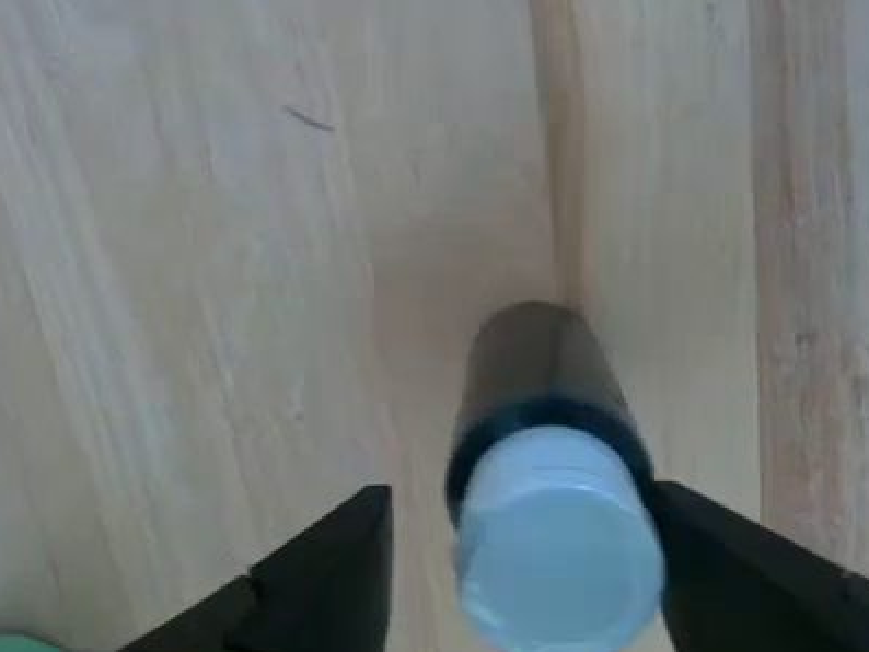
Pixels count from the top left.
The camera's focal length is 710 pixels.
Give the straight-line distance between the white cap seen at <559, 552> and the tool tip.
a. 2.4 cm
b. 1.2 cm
a
